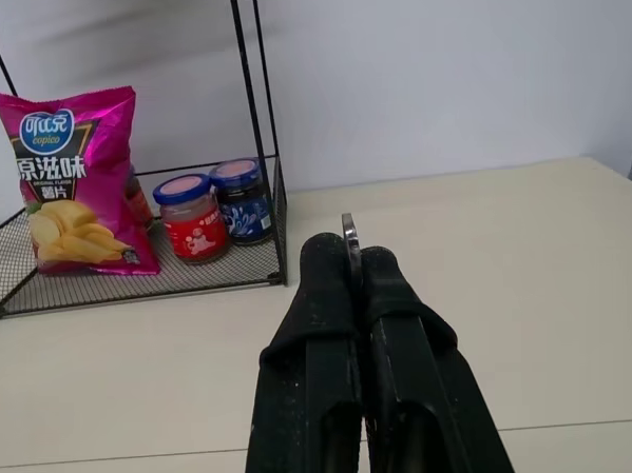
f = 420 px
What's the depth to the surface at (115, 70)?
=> Somewhere near 49.4 centimeters.
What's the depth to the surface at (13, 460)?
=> Somewhere near 24.6 centimeters.
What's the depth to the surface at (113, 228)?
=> Somewhere near 38.9 centimeters.
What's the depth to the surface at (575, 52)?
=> Somewhere near 50.8 centimeters.
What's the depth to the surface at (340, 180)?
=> Somewhere near 57.1 centimeters.
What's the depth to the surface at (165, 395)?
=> Somewhere near 27.9 centimeters.
